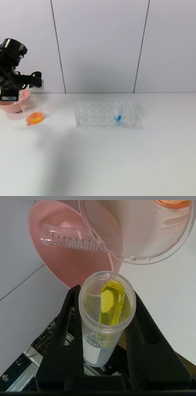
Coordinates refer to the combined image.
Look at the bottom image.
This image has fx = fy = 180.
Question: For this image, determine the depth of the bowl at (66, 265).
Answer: about 30.9cm

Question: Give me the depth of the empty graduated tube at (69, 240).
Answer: about 25.2cm

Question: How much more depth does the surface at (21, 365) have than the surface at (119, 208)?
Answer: about 236.8cm

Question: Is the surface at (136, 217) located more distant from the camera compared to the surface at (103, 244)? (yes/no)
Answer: yes

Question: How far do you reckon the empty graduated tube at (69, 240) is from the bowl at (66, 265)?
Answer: about 6.4cm

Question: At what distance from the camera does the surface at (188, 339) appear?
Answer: about 33.9cm

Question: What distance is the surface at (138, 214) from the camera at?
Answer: about 22.6cm

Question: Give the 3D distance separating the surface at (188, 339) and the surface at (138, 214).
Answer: about 24.6cm

